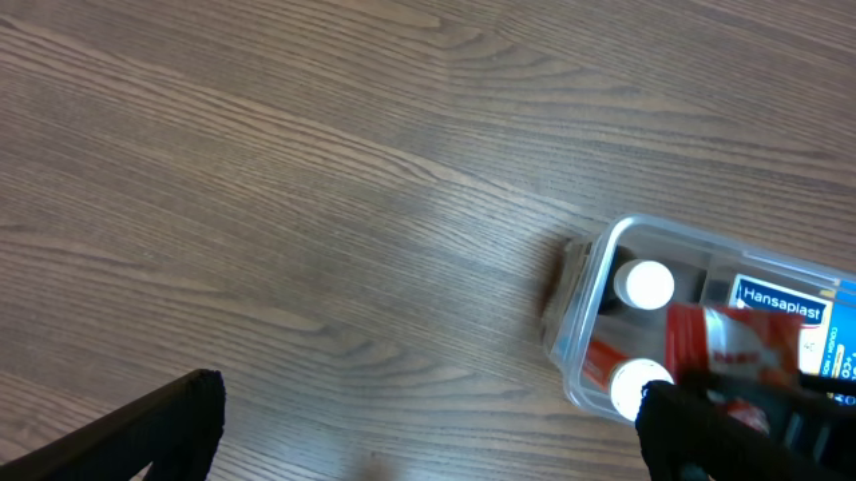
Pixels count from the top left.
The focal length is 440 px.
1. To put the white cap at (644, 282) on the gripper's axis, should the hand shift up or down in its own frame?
down
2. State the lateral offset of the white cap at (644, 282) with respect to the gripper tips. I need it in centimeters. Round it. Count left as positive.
-13
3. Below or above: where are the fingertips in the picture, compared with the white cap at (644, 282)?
below
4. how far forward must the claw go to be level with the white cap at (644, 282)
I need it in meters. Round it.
0.15
